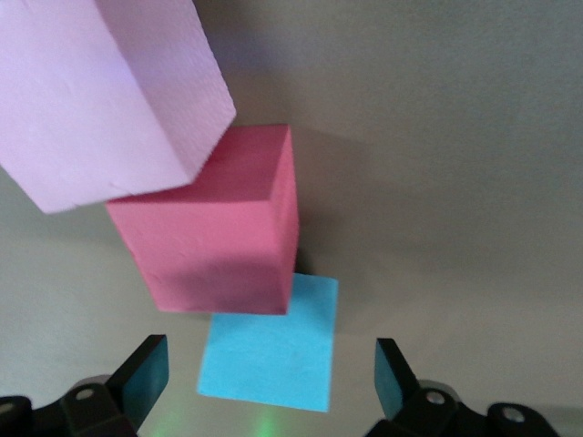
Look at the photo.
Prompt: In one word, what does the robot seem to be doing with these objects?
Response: Stacking

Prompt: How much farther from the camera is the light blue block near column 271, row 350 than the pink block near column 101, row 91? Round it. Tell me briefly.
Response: by 7 cm

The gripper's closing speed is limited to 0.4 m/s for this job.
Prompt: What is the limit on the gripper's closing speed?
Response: 0.4 m/s

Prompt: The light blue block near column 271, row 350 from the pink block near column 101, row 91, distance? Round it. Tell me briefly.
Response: My estimate is 13 cm.

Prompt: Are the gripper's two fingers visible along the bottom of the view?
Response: Yes, both dark gripper fingers can be seen at the bottom.

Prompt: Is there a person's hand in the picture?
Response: No, no hand visible.

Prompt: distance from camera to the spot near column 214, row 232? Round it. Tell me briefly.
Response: I'd say 12 cm.

